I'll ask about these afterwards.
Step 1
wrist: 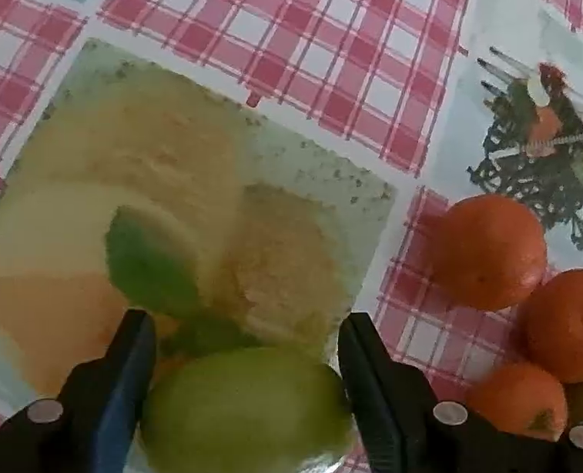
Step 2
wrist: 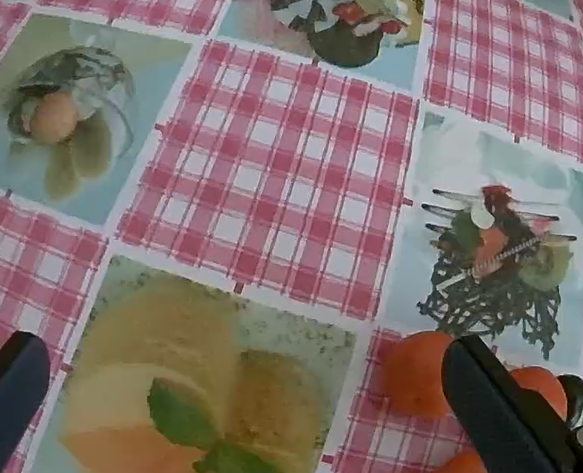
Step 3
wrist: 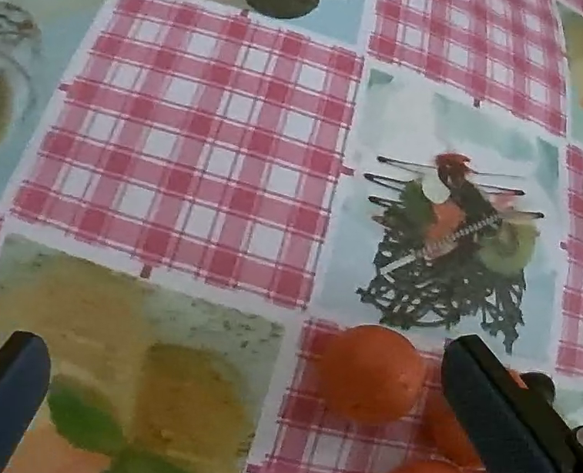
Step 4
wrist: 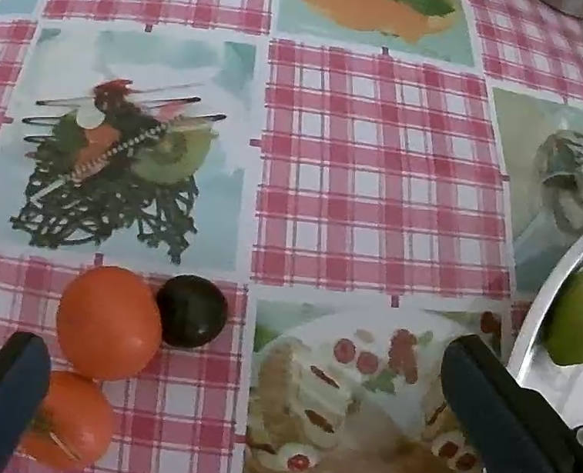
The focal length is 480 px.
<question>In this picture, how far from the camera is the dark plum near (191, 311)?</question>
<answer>~16.3 centimetres</answer>
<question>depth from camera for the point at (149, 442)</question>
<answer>~16.5 centimetres</answer>
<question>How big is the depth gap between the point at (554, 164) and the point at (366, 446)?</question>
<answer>~5.7 centimetres</answer>
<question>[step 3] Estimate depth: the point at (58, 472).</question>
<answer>~14.4 centimetres</answer>
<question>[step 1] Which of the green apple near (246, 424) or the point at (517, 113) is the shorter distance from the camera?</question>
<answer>the green apple near (246, 424)</answer>
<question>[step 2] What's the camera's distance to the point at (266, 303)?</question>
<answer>~20.4 centimetres</answer>
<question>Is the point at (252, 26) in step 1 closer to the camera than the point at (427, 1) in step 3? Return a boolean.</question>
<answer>true</answer>
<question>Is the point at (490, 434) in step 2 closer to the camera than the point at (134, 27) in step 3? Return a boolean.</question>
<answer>true</answer>
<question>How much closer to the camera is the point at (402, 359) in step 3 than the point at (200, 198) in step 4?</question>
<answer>4.7 centimetres</answer>
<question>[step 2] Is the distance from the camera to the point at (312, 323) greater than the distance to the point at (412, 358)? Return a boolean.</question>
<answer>true</answer>
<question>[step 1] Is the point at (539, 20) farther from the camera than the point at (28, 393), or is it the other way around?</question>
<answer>the point at (539, 20)</answer>
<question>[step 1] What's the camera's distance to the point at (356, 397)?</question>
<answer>~9.9 centimetres</answer>
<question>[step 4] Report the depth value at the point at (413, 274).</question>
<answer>~20.3 centimetres</answer>
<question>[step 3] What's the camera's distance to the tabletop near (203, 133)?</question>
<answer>~18.9 centimetres</answer>
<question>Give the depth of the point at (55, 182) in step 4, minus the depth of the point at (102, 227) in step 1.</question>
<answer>5.6 centimetres</answer>
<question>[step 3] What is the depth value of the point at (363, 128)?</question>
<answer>~20.4 centimetres</answer>
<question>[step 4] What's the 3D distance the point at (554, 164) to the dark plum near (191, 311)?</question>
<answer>~20.9 centimetres</answer>
